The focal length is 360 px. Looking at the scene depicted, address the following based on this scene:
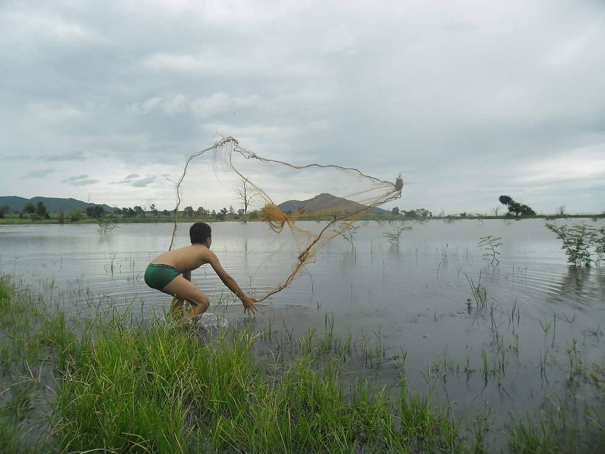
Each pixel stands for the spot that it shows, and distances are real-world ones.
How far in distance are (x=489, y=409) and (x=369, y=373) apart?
1358 mm

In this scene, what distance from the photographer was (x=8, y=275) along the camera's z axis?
10.5m

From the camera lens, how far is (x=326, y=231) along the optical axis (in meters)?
7.29

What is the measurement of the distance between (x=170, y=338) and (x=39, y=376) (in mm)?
1322

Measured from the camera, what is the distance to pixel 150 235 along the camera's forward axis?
2992cm

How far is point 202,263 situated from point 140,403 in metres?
3.32

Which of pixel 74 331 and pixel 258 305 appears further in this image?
pixel 258 305

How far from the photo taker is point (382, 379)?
174 inches

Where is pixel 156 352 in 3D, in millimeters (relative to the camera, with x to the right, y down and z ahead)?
(-1520, 1305, 3807)

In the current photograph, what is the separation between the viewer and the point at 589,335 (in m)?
5.88

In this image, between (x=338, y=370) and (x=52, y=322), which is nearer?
(x=338, y=370)

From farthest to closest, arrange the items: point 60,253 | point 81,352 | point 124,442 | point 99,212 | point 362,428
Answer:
point 99,212, point 60,253, point 81,352, point 362,428, point 124,442

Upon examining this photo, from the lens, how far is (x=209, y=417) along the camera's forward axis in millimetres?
3414

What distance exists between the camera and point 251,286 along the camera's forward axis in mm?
10375

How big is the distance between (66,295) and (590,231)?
16.2 m

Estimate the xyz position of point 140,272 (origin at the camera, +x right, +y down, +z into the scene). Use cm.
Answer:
(-546, 152, 1225)

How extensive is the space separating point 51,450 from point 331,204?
17.2 ft

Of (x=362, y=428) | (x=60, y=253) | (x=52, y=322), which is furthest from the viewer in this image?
(x=60, y=253)

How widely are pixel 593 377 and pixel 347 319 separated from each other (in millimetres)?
3758

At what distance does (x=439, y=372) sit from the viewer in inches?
183

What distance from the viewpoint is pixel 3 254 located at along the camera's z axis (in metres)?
16.8

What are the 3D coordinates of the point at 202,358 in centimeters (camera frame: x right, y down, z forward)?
(-107, 141, 390)

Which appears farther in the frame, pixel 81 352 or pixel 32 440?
pixel 81 352
